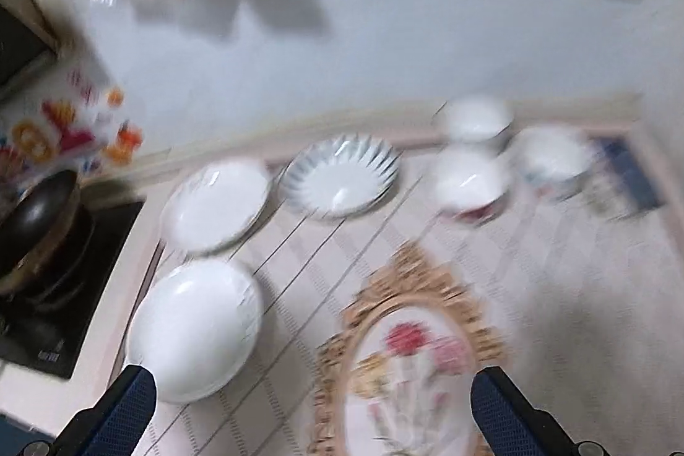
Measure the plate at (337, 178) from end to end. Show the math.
Actual span ≈ 19.1 cm
Edges: (282, 193), (397, 160)
Span in pixels = sqrt((397 - 282)^2 + (193 - 160)^2) = 120 px
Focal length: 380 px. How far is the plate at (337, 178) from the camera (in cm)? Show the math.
Distance = focal length * actual span / span in pixels = 380 * 19.1 / 120 = 60.5 cm
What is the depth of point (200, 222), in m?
0.650
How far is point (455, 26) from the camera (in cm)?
46.1
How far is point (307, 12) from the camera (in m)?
0.478
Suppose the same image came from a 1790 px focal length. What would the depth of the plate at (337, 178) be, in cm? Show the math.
Distance = focal length * actual span / span in pixels = 1790 * 19.1 / 120 = 284.9 cm
